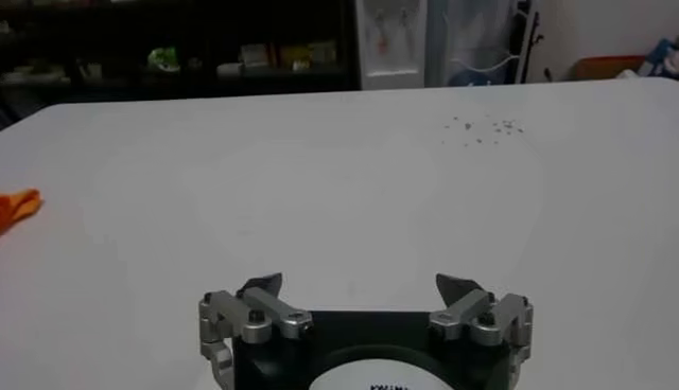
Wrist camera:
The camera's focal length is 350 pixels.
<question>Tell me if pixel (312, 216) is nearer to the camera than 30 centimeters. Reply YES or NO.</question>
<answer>NO</answer>
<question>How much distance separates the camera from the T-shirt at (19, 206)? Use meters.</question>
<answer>~0.442 meters</answer>
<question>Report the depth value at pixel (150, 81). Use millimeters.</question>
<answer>~1736 millimeters</answer>
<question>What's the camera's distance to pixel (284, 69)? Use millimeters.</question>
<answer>~1805 millimeters</answer>
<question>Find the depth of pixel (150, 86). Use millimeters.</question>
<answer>~1668 millimeters</answer>
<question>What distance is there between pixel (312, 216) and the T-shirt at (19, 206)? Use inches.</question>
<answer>~15.2 inches</answer>
